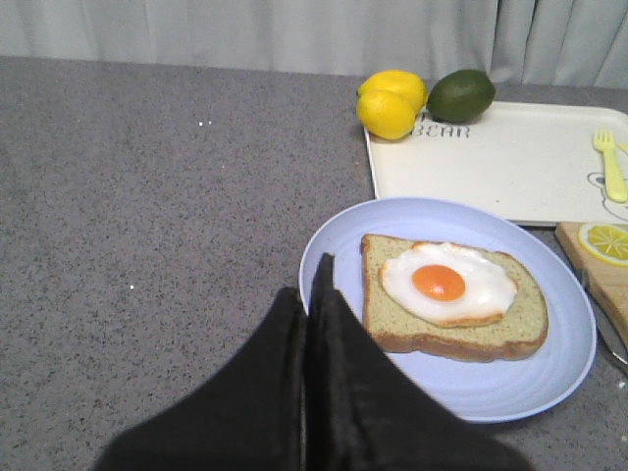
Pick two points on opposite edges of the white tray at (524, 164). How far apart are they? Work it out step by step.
True span ≈ 28.2 cm
Edges: (370, 163), (601, 163)
Span in the image = 601 − 370 = 231 px
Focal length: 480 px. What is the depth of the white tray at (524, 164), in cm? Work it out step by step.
Depth = focal length × true span ÷ span in the image = 480 × 28.2 ÷ 231 = 58.6 cm
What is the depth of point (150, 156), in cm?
55.0
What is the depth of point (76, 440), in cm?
30.2
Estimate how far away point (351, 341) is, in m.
0.092
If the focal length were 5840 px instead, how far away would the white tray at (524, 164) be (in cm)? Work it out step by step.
Depth = focal length × true span ÷ span in the image = 5840 × 28.2 ÷ 231 = 712.9 cm
